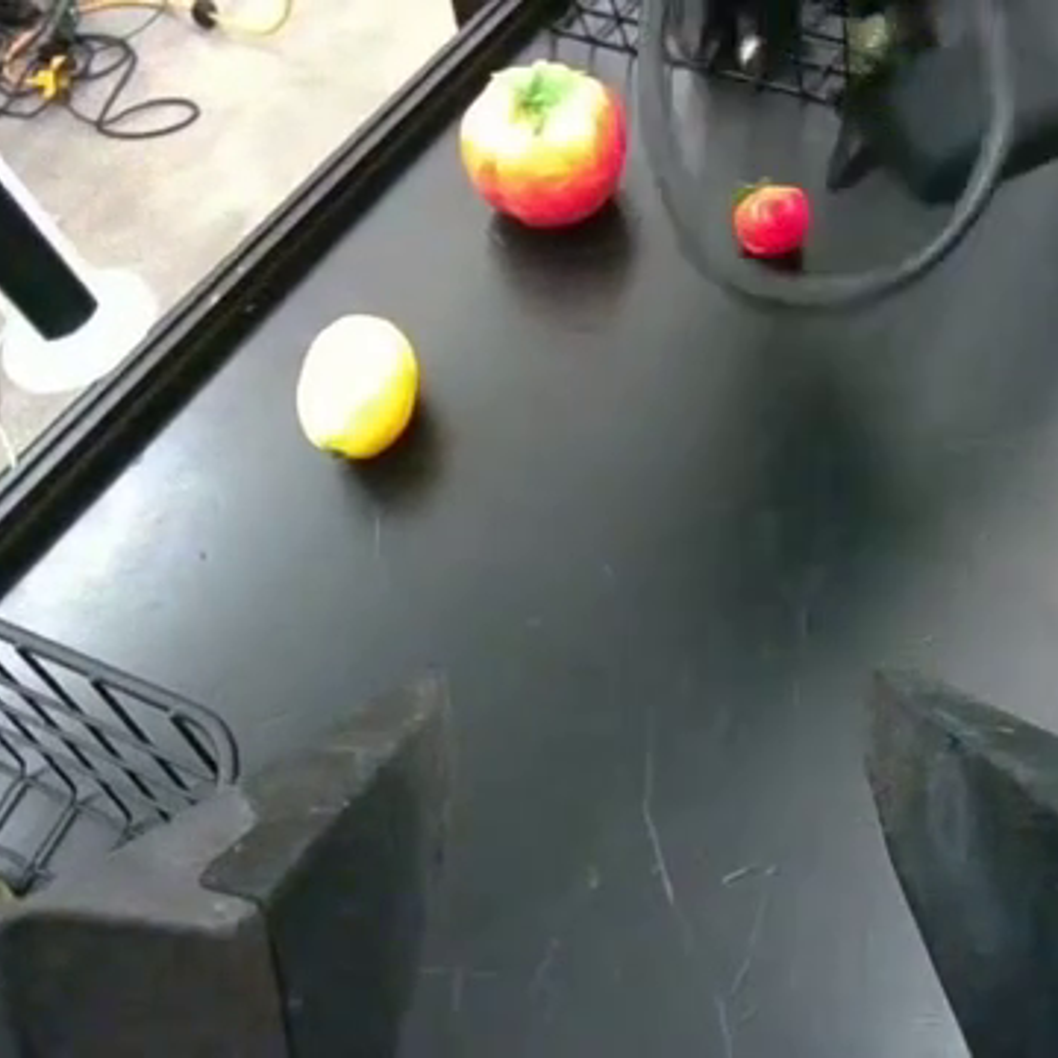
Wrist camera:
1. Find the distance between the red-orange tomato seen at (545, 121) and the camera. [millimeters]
Estimated at 442 millimeters.
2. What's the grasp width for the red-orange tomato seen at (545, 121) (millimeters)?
My estimate is 78 millimeters.
